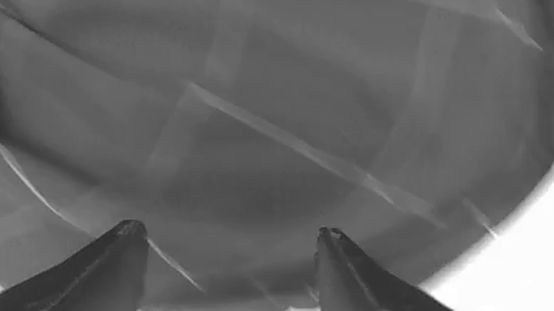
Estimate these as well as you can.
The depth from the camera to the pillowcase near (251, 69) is 26.1 cm.
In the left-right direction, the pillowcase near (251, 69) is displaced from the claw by 0.5 cm to the right.
